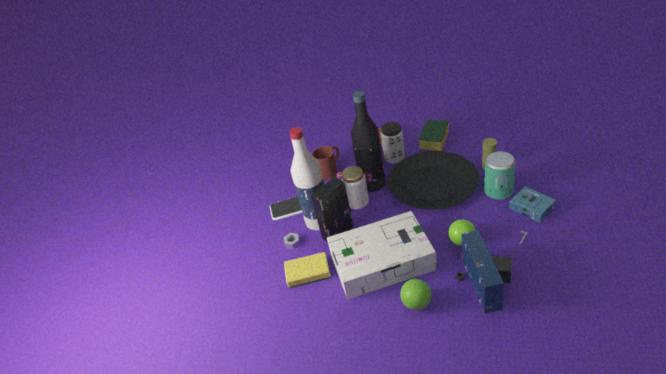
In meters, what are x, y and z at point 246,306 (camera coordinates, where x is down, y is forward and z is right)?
(0.286, 1.232, -0.206)

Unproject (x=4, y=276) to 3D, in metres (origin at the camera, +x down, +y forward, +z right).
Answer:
(0.253, 1.463, -0.927)

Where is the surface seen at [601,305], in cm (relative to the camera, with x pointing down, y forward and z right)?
(25.0, 107.0, 56.5)

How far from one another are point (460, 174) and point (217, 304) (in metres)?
0.745

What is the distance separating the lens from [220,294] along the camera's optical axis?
127.4 centimetres

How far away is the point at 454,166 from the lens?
147.8 centimetres

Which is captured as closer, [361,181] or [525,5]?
[361,181]

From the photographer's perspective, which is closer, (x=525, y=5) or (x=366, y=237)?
(x=366, y=237)

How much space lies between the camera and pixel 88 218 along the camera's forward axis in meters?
1.602

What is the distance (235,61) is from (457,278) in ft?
5.003

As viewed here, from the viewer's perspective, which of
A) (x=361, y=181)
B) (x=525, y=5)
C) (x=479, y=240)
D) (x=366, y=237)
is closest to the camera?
(x=479, y=240)

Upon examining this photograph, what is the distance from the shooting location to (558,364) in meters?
0.991

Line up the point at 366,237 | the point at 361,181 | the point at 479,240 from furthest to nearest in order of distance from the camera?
the point at 361,181, the point at 366,237, the point at 479,240

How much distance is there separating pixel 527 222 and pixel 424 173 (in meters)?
0.325

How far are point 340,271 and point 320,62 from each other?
1.200 m

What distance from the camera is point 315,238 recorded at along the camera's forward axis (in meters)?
1.364

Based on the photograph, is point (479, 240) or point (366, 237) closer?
point (479, 240)

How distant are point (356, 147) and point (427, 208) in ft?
0.812

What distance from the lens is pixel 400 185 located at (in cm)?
145.1

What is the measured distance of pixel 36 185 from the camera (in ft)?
5.878

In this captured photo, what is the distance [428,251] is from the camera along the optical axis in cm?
118.0

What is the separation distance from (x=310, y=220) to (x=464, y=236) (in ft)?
1.366

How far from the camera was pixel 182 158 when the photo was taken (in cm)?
176.5
